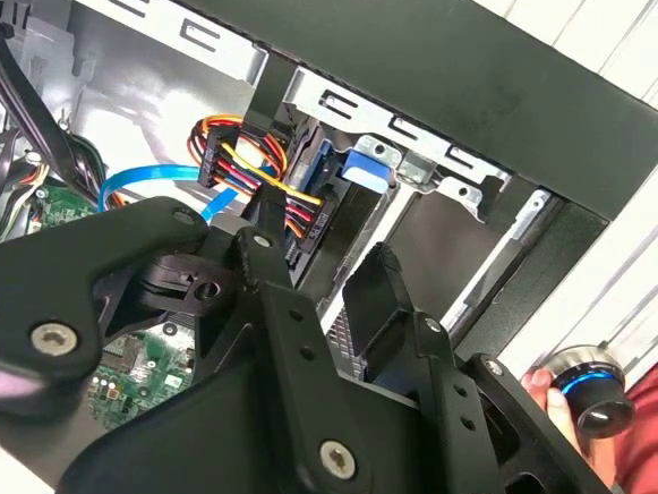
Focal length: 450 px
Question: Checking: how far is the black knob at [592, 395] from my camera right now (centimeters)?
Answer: ~37.1 cm

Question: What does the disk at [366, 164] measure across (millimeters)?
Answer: ~11 mm

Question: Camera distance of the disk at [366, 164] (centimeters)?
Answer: ~16.2 cm

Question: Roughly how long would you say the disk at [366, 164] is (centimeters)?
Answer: ~1.7 cm

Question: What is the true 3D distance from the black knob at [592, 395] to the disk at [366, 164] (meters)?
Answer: ~0.340 m

